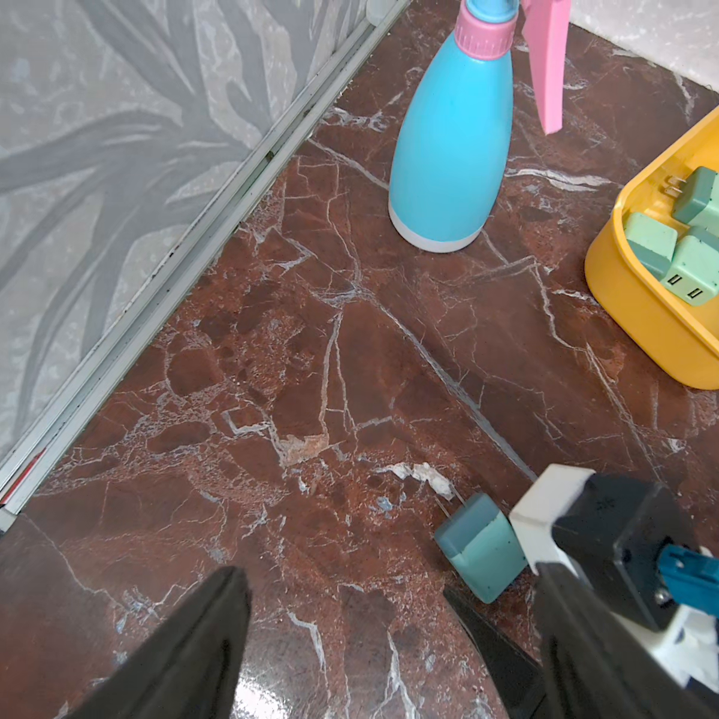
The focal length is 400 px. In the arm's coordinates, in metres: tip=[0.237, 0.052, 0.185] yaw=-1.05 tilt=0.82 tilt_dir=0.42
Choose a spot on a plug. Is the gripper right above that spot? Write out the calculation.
Plug: pixel (481, 547)
Going straight down, the gripper lands at: (361, 540)
Error right in the image ≈ 0.071 m
Error up in the image ≈ -0.004 m
Image right, in the arm's axes = (cos(yaw), sin(yaw)) = (cos(-1.05), sin(-1.05)) = (0.498, -0.867)
Image up, in the arm's axes = (-sin(yaw), cos(yaw)) = (0.867, 0.498)
Move = error right * image right + error up * image up = 0.071 * (0.498, -0.867) + (-0.004) * (0.867, 0.498) = (0.032, -0.064) m
Goal = tip + move = (0.237, 0.052) + (0.032, -0.064) = (0.269, -0.012) m
Length of the move = sqrt(0.032^2 + (-0.064)^2) = 0.072 m
Lined up (within 0.02 m)? 0.072 >= 0.02, so no
